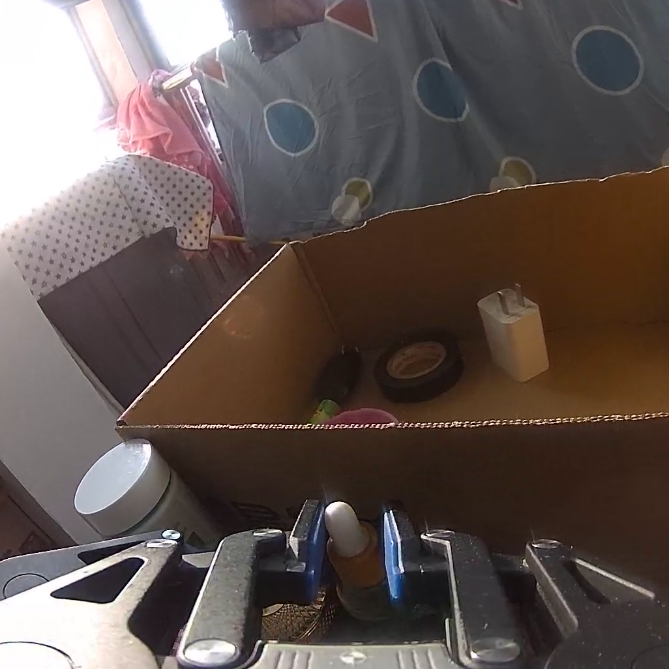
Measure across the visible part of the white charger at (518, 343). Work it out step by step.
Actual size ≈ 5.9 cm
Endpoints: (503, 289), (528, 380)
Apparent size = √((528 - 503)² + (380 - 289)²) = 94 px
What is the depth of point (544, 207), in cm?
26.4
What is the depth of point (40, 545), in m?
0.913
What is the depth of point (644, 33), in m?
0.839
